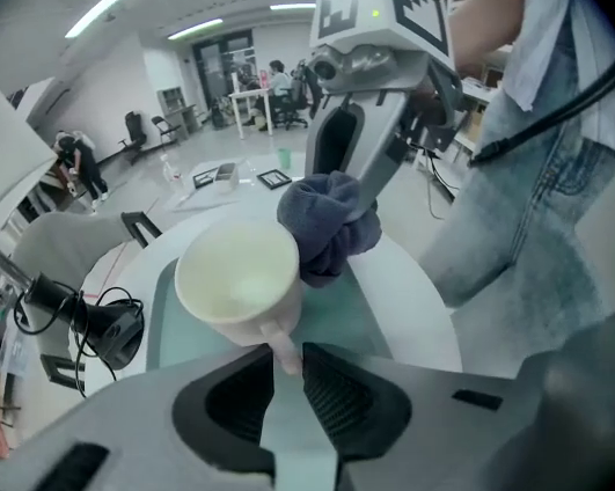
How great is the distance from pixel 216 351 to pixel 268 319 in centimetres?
10.1

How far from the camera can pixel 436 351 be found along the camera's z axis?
0.142m

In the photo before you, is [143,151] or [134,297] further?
[143,151]

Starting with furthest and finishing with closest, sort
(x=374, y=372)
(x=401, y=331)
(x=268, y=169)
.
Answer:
(x=268, y=169)
(x=401, y=331)
(x=374, y=372)

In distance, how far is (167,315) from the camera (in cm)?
16.2

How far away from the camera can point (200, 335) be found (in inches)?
5.94

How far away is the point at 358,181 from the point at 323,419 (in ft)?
0.487

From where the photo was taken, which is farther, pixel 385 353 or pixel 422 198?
pixel 422 198

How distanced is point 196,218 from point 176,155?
3.439 m

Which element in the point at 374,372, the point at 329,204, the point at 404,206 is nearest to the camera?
the point at 374,372

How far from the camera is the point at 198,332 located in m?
0.152

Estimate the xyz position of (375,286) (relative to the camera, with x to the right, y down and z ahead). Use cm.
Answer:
(7.8, 4.6, 19.2)

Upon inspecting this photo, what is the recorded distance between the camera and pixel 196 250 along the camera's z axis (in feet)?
0.363

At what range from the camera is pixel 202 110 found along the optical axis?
3.507 meters

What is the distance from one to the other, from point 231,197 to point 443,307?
31.86 inches

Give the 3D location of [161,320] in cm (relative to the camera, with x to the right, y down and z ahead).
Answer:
(-17.4, 8.8, 15.7)

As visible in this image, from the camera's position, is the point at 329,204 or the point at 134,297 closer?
the point at 329,204

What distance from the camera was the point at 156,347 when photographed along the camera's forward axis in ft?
0.437

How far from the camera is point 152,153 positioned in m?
2.789

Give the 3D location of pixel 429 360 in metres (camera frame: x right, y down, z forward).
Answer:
(0.123, 0.110, 0.136)

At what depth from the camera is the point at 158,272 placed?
0.655 feet

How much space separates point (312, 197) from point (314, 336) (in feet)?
0.415

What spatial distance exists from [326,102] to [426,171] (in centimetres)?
243.0
